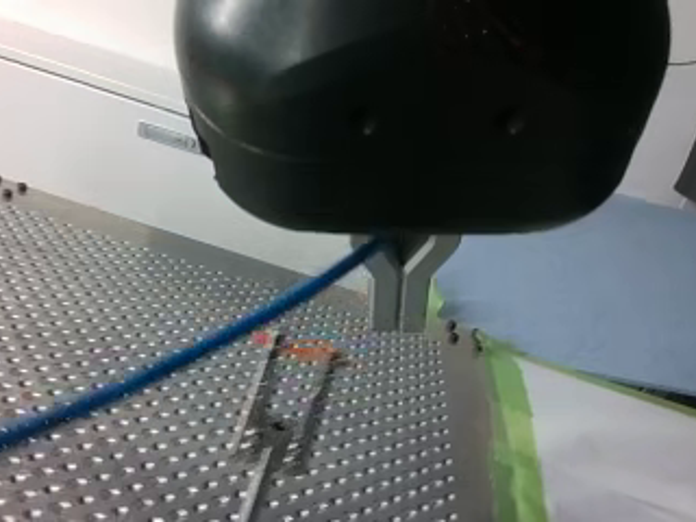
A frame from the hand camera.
> which is nearer, the surface at (33, 55) or the surface at (379, 355)
Reply in plain English.
Should be the surface at (379, 355).
> How much distance separates the camera from the surface at (192, 366)? Reply in plain English.
Somewhere near 0.515 m.
> how far away is the surface at (235, 403) from the camera in this shot
Reply in plain English.
Maybe 0.489 m.
> Not the pixel distance, the real one: how far is the surface at (673, 407) from the surface at (379, 355)? Reply in plain English.
~0.359 m
> Guess how far the surface at (673, 407) is from the lens. Reply in plain English.
It's about 0.738 m away.
> Depth estimate for the surface at (597, 288), please. Reply in plain English.
Somewhere near 0.921 m.
> Give me the depth of the surface at (660, 129). Reply in plain English.
Looks like 1.293 m.
> Measure the straight-line distance from the surface at (235, 403) to the surface at (660, 129). Reply in plain English.
I'd say 1.118 m.
